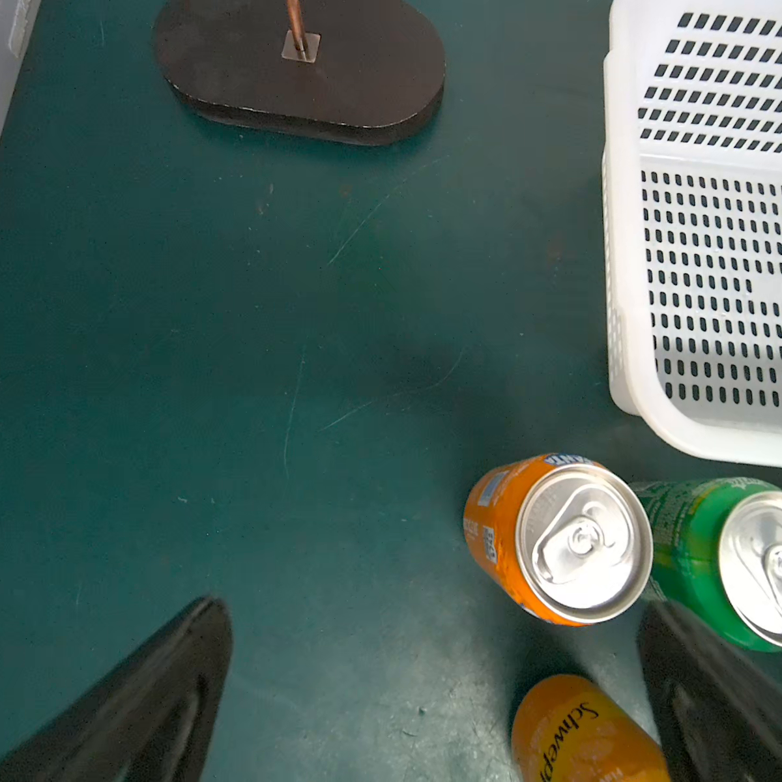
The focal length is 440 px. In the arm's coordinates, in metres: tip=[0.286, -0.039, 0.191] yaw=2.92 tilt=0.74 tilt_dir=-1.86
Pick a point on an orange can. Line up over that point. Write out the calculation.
Orange can: at (556, 528)
Spot straight below the gripper: (417, 549)
Error right in the image ≈ 0.052 m
Error up in the image ≈ 0.017 m
Image right, in the arm's axes = (cos(yaw), sin(yaw)) = (cos(2.92), sin(2.92)) = (-0.976, 0.220)
Image up, in the arm's axes = (-sin(yaw), cos(yaw)) = (-0.220, -0.976)
Move = error right × image right + error up × image up = 0.052 × (-0.976, 0.220) + 0.017 × (-0.220, -0.976) = (-0.054, -0.005) m
Goal = tip + move = (0.286, -0.039) + (-0.054, -0.005) = (0.232, -0.044) m
Length of the move = √((-0.054)² + (-0.005)²) = 0.054 m
Lined up before moving (within 0.02 m)? 0.054 ≥ 0.02, so no
